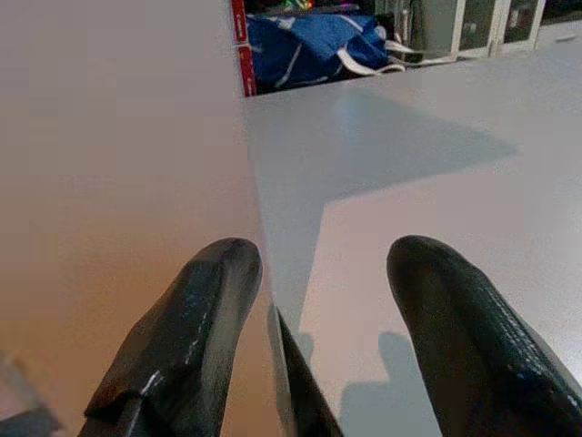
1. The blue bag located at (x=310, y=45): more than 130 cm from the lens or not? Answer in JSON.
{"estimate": false}
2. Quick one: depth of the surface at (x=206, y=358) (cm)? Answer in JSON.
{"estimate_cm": 6}
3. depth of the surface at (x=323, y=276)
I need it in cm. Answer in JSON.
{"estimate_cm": 25}
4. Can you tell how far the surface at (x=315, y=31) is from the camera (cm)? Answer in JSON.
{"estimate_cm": 82}
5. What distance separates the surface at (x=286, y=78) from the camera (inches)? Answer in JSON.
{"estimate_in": 33}
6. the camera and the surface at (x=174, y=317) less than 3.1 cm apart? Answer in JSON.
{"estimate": false}
